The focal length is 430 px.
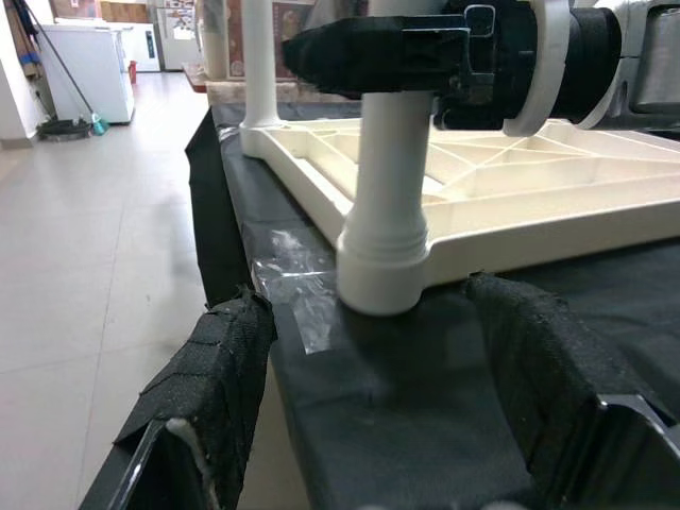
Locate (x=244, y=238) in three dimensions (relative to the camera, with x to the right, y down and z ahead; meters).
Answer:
(-0.073, -0.011, 0.326)

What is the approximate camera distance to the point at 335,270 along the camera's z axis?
281mm

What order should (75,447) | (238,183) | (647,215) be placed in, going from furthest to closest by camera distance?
(75,447)
(238,183)
(647,215)

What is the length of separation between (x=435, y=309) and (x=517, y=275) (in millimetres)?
57

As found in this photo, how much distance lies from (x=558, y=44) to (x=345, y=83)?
82 mm

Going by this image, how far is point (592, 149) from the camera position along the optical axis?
49.6cm

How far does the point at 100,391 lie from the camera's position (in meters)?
1.017

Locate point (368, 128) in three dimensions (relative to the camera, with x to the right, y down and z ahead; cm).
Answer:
(1.2, -5.9, 20.2)

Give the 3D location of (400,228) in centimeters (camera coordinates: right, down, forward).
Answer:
(3.0, -1.2, 22.2)

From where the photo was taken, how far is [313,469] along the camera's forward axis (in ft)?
0.529

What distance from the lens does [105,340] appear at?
1161mm

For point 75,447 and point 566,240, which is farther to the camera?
point 75,447

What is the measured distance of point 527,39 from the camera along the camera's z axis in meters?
0.165

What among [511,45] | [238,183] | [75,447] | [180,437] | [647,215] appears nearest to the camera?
[180,437]

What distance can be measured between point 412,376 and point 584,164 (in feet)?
1.024

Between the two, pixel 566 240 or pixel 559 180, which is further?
pixel 559 180

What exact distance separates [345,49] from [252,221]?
0.210 meters

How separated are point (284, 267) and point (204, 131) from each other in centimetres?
60.3

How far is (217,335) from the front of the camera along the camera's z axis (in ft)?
0.259

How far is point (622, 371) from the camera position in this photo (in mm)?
63

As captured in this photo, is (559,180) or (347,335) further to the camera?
(559,180)

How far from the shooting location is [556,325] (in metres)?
0.073

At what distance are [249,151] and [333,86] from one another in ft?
1.147
